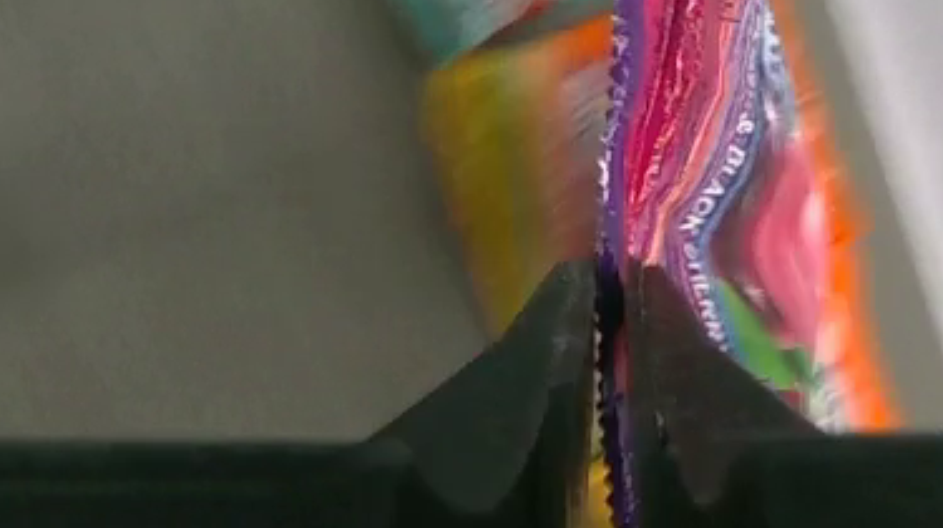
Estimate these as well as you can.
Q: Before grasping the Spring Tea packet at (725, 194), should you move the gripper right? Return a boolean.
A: true
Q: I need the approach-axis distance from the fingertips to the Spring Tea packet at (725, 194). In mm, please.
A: Roughly 22 mm.
